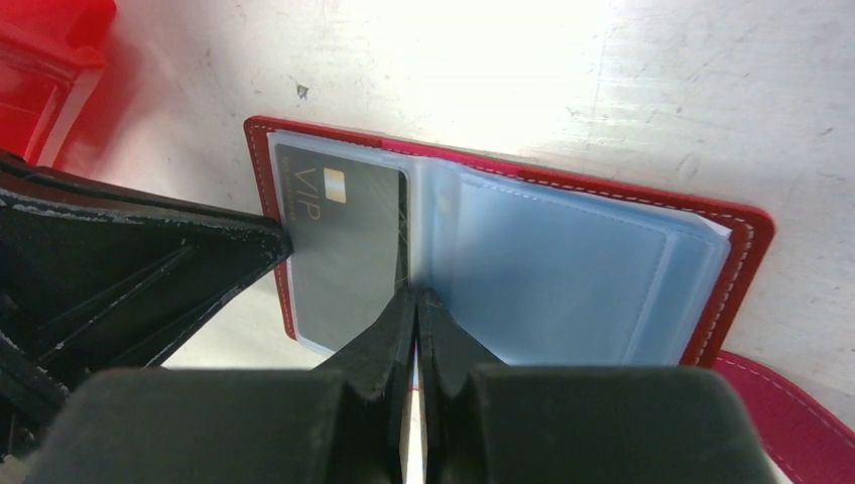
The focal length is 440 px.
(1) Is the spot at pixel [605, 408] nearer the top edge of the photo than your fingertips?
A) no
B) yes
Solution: A
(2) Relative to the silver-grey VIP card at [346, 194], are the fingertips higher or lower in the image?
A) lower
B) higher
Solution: A
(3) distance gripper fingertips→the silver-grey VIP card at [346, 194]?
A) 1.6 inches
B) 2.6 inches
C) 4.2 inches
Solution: A
